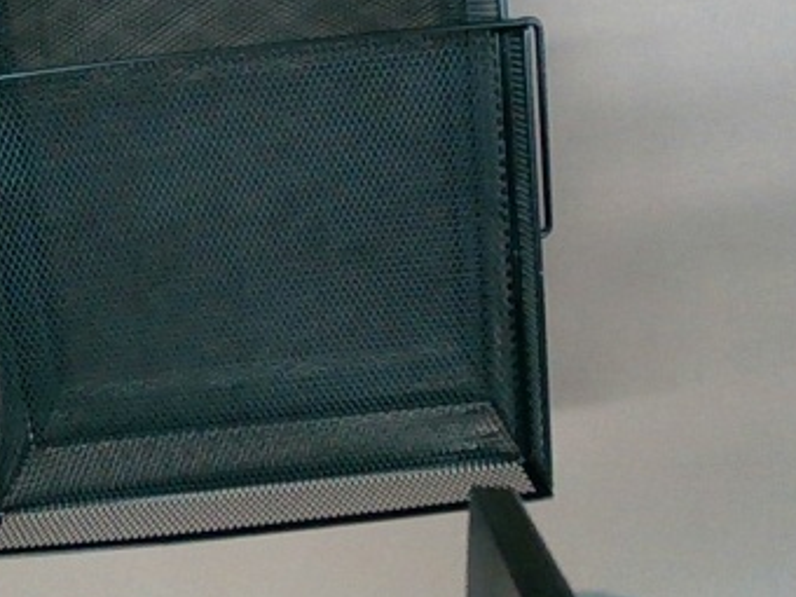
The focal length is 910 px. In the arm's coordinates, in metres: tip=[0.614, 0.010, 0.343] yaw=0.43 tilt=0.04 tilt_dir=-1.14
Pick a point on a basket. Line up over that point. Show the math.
Basket: pixel (230, 282)
Going straight down, the gripper lands at: (244, 191)
Gap right in the image: about -0.009 m
Gap up in the image: about -0.049 m
Image right, in the arm's axes = (cos(yaw), sin(yaw)) = (cos(0.43), sin(0.43)) = (0.909, 0.417)
Image up, in the arm's axes = (-sin(yaw), cos(yaw)) = (-0.417, 0.909)
Move = gap right * image right + gap up * image up = -0.009 * (0.909, 0.417) + (-0.049) * (-0.417, 0.909) = (0.012, -0.048) m
New position = tip + move = (0.614, 0.010) + (0.012, -0.048) = (0.626, -0.038) m
Length of the move = sqrt(0.012^2 + (-0.048)^2) = 0.049 m
Already lined up (within 0.02 m)? 0.049 >= 0.02, so no
